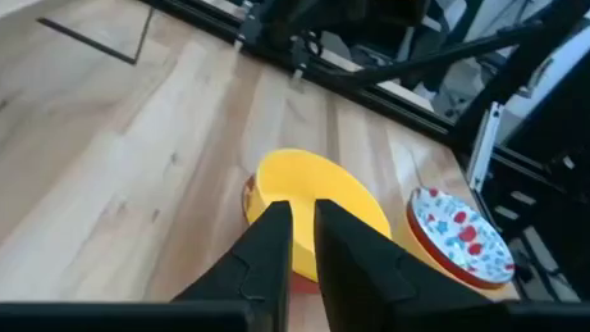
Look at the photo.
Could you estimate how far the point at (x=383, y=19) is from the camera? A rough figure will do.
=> Depth: 37 cm.
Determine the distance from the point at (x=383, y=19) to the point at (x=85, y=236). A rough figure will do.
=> About 30 cm, straight-line.
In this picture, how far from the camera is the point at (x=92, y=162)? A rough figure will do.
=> About 35 cm from the camera.
